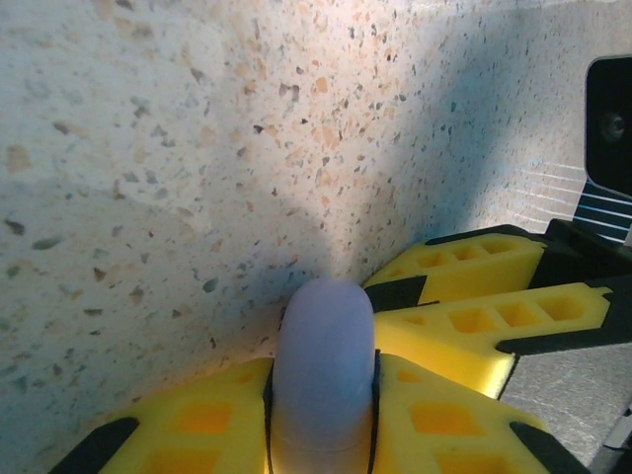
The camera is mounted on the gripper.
Tell me which of pixel [53, 262] and pixel [613, 427] is more distant from the lens. -> Pixel [613, 427].
Where along the depth axis is pixel [498, 61], counting from the camera? -> 16.0 centimeters.
If I drew a straight line from pixel [613, 427] to pixel [351, 327], how long would it be? -> 7.5 centimeters.
